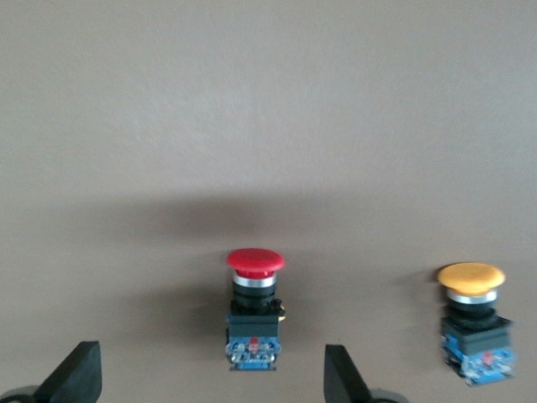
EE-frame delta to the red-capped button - Right 2 cm, up 2 cm, forward 9 cm.
